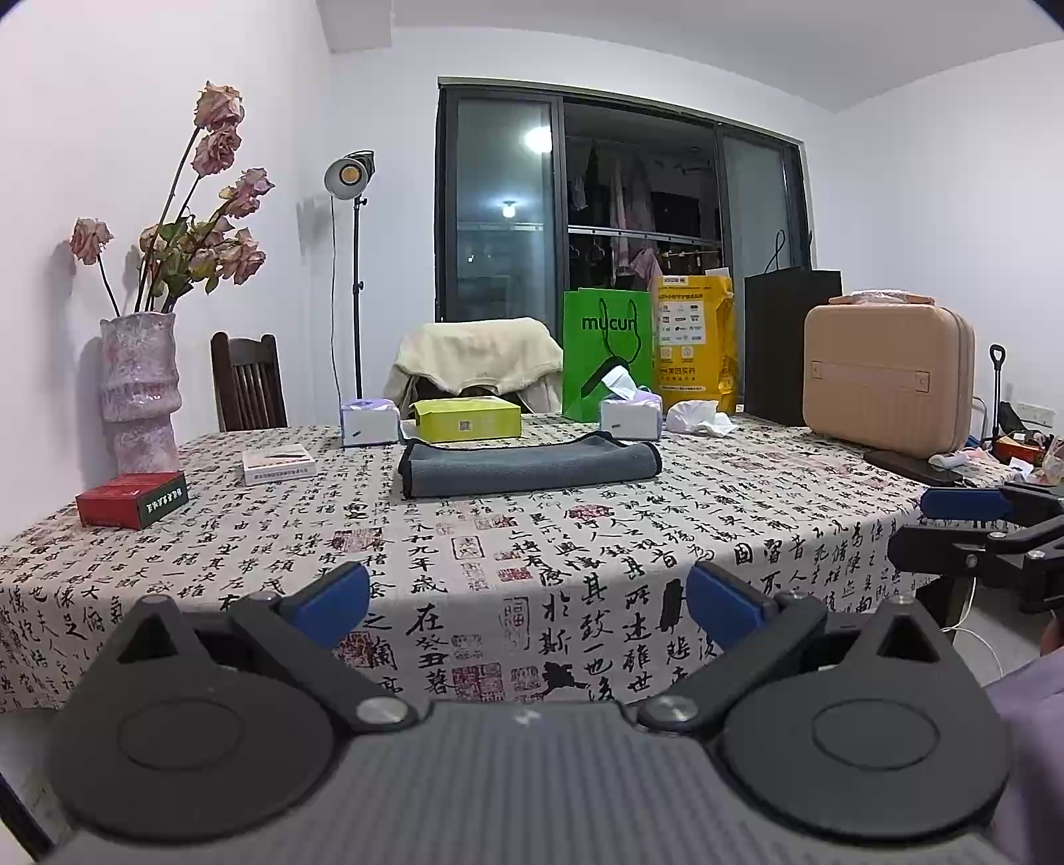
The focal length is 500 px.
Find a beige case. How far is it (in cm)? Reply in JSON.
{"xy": [888, 373], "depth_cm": 61.1}
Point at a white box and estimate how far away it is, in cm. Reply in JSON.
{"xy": [367, 422], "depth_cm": 79.2}
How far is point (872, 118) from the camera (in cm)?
245.1
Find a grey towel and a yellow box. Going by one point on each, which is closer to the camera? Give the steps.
Grey towel: at (430, 472), depth ≈ 51.0 cm
Yellow box: at (463, 418), depth ≈ 82.4 cm
Compare the depths: 51.0 < 82.4
Closer to the camera: grey towel
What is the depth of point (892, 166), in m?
2.47
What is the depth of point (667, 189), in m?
3.31
